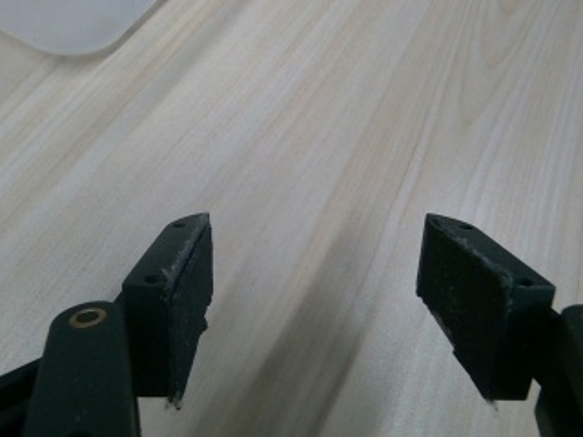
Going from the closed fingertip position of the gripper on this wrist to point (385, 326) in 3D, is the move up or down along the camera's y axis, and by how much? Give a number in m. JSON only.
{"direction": "down", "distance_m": 0.028}

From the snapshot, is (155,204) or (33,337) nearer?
(33,337)

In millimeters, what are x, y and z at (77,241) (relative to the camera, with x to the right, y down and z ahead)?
(-68, 7, 124)

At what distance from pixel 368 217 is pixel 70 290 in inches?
3.98

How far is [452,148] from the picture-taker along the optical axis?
6.44 inches

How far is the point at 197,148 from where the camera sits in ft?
0.473

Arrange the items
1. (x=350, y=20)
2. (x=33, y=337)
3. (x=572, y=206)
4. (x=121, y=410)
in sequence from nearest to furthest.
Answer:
(x=121, y=410) < (x=33, y=337) < (x=572, y=206) < (x=350, y=20)

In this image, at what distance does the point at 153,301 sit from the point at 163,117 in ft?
0.324

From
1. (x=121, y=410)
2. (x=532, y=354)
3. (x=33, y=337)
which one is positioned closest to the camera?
(x=121, y=410)

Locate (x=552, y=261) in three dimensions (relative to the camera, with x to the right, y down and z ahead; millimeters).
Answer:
(97, 16, 149)

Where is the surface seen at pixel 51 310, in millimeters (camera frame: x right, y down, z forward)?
(-71, 27, 114)

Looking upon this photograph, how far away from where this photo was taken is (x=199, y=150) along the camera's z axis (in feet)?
0.473

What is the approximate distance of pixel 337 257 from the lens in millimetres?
136

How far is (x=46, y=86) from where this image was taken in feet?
0.474

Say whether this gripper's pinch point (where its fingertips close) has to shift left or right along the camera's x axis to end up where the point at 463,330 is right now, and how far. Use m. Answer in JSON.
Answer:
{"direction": "right", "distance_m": 0.028}

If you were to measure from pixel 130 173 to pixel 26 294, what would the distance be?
0.161 ft

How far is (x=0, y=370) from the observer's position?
10.6cm

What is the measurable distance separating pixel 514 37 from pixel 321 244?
0.155m

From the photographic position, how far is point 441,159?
0.526ft

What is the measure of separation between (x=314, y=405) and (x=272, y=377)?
14 mm

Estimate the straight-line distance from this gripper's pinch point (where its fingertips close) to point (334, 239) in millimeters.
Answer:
26

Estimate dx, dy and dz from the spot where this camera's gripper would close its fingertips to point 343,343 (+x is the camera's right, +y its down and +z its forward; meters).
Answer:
(0.009, 0.032, 0.011)

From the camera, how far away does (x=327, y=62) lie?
172mm

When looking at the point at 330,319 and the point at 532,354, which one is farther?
the point at 330,319

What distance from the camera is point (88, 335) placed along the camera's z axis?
0.061 meters

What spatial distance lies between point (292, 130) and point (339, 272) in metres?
0.059

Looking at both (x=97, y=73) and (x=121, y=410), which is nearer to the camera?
(x=121, y=410)
